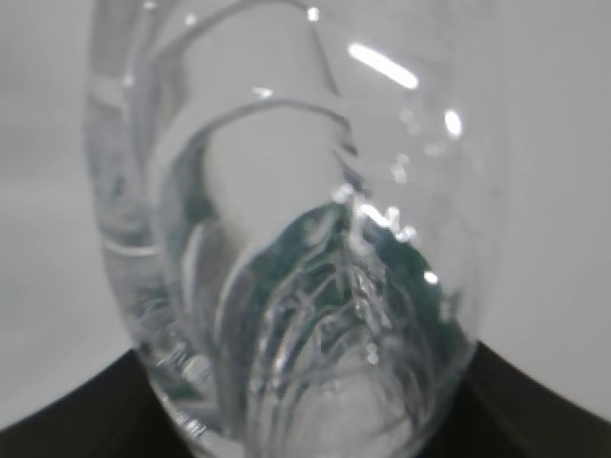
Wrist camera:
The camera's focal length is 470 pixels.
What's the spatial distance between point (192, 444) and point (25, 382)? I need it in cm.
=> 17.2 cm
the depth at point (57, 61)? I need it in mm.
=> 237 mm
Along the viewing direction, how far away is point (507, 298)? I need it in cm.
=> 40.9 cm
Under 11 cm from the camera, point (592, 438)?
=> yes
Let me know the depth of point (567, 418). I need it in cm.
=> 6.7 cm
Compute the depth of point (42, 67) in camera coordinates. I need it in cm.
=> 22.9 cm
